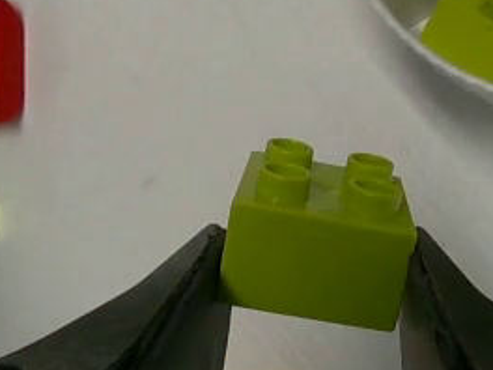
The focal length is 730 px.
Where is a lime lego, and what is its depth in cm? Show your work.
Position in the image: (316, 230)
Opposite edges: (230, 216), (412, 251)
Span in the image = sqrt((412 - 230)**2 + (251 - 216)**2) = 185 px
Physical span ~ 3.1 cm
Depth = focal length * physical span / span in the image = 730 * 3.1 / 185 = 12.2 cm
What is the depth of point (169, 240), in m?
0.33
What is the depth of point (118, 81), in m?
0.35
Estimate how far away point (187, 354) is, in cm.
10.1
